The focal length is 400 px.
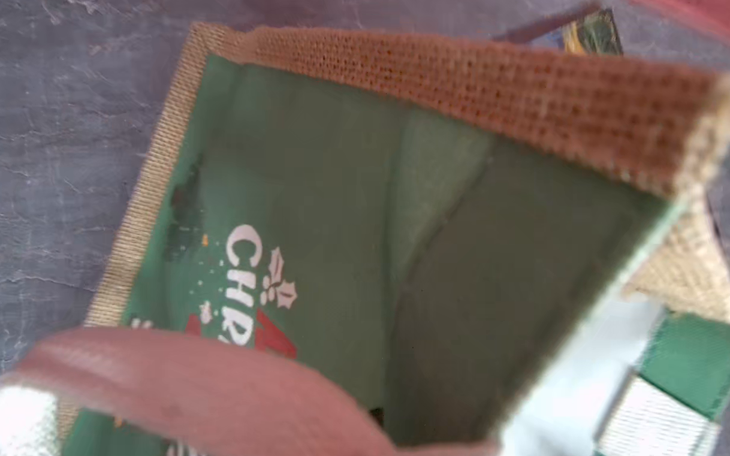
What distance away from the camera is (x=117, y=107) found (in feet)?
1.09

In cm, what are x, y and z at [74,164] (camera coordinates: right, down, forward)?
(-22.0, -4.7, 32.3)

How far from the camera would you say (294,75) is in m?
0.16

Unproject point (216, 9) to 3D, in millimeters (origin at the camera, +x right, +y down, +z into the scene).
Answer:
(-129, -181, 353)

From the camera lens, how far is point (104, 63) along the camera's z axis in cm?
33.0

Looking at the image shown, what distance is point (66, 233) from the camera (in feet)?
1.06

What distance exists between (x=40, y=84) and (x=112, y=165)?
0.07 meters

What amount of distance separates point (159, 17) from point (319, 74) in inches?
10.75

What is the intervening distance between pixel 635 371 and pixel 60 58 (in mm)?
427

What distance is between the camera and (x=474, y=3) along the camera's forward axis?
0.43 m

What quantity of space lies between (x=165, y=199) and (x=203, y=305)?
0.09 meters

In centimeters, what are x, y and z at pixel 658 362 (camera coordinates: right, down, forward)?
(13.6, 5.8, 18.0)

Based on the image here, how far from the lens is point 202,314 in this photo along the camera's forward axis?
197mm

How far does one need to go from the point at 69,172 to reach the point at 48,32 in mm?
103

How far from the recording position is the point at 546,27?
46.0cm

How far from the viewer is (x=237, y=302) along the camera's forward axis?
0.582 ft

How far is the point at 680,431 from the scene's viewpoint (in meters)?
0.18
